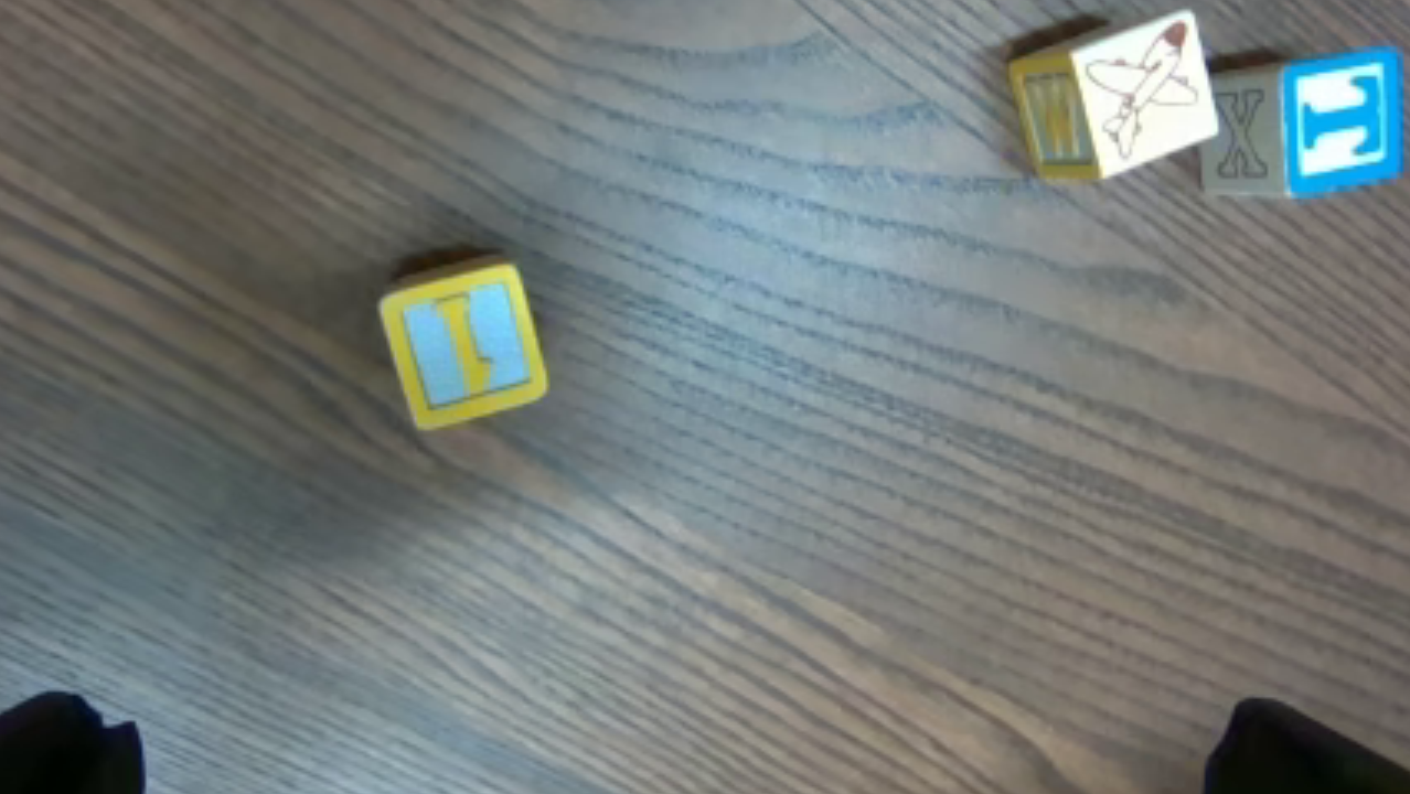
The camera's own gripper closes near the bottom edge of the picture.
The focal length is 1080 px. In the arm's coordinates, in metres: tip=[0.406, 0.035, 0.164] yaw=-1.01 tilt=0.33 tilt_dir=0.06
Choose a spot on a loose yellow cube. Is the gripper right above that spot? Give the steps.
Loose yellow cube: pixel (468, 342)
Where the gripper would land: (516, 403)
Offset right in the picture ≈ -0.012 m
Offset up in the picture ≈ 0.019 m
Picture right, in the arm's axes = (cos(yaw), sin(yaw)) = (cos(-1.01), sin(-1.01)) = (0.532, -0.847)
Picture up, in the arm's axes = (-sin(yaw), cos(yaw)) = (0.847, 0.532)
Move = offset right × picture right + offset up × picture up = -0.012 × (0.532, -0.847) + 0.019 × (0.847, 0.532) = (0.010, 0.020) m
Goal = tip + move = (0.406, 0.035) + (0.010, 0.020) = (0.416, 0.055) m
Distance to move = √(0.010² + 0.020²) = 0.022 m
Lined up (within 0.02 m)? 0.022 ≥ 0.02, so no
